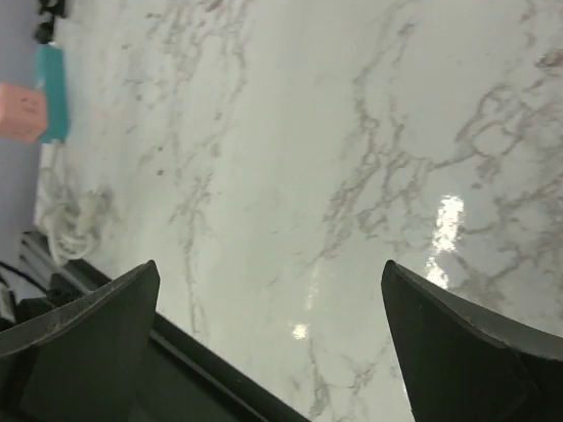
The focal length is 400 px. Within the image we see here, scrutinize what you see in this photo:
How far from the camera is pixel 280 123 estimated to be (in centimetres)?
29.5

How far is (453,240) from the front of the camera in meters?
0.206

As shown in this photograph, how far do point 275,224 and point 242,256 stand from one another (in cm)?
4.4

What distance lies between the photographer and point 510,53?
19.3 centimetres

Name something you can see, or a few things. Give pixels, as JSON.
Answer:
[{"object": "white cable", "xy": [71, 217]}]

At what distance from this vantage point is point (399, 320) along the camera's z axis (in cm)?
13.0

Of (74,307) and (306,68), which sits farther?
(306,68)

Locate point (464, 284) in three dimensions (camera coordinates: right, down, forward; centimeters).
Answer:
(9.2, 3.7, 20.1)

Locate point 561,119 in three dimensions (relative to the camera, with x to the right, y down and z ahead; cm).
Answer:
(12.3, -4.0, 17.7)

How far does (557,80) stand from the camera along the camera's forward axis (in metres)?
0.179

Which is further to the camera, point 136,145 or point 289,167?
point 136,145

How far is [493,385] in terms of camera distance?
75mm

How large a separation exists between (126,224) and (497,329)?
1.434 feet

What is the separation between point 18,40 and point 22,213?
311 mm

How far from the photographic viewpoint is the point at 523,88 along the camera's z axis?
18.8 centimetres

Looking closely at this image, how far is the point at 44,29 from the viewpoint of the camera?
675mm

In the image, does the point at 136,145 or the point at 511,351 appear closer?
the point at 511,351

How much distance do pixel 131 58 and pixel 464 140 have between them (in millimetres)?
407
